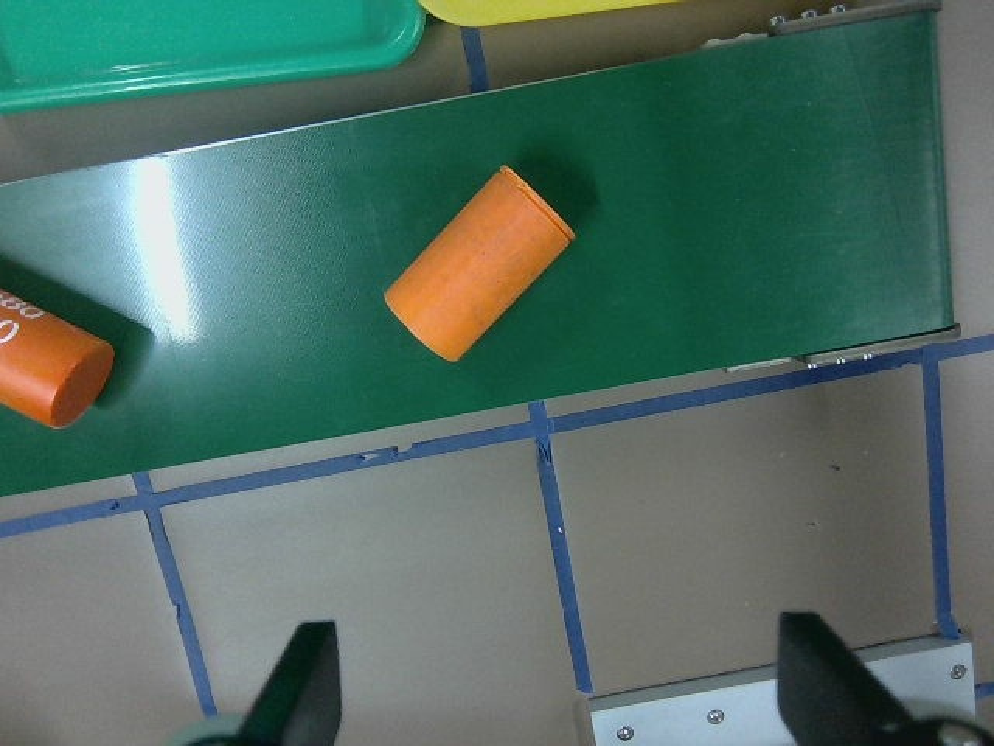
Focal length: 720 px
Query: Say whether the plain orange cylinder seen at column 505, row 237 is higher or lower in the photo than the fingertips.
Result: higher
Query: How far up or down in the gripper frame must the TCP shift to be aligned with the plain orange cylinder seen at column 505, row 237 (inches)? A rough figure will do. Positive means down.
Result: -4
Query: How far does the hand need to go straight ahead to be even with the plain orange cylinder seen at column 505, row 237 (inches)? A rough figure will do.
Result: 7
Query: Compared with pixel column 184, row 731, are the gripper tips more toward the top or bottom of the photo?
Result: top
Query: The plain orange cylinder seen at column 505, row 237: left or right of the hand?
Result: left
